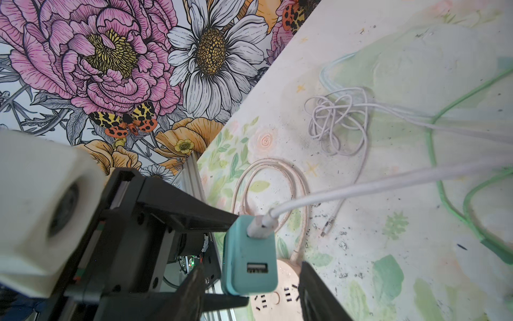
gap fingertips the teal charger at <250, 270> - 0.006m
